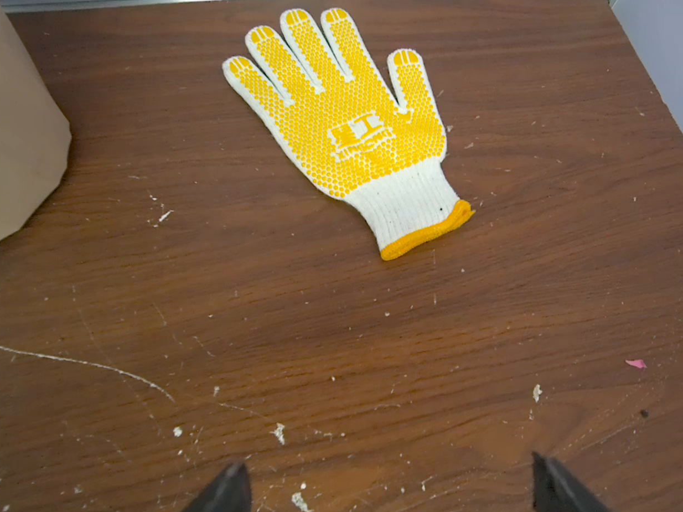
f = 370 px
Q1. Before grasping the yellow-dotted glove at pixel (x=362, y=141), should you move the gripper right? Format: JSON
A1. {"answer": false}

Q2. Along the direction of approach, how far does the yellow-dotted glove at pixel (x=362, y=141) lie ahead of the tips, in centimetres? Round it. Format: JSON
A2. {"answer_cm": 24}

